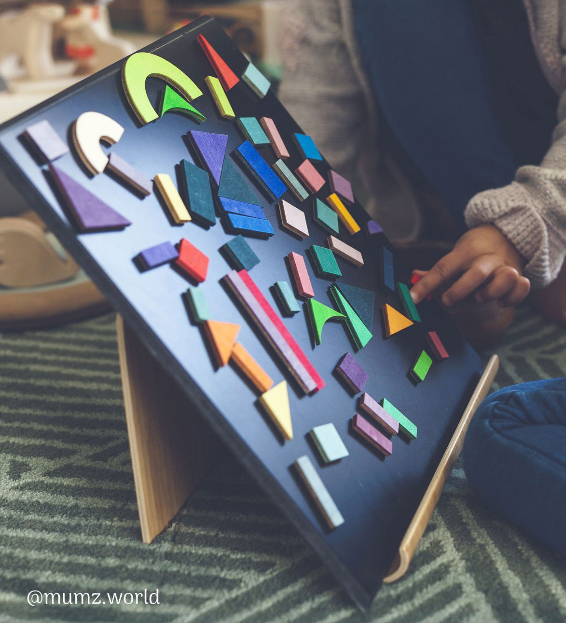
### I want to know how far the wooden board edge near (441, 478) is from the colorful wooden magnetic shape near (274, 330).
0.219m

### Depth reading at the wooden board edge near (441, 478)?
0.771m

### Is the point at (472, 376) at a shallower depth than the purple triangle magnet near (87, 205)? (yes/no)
No

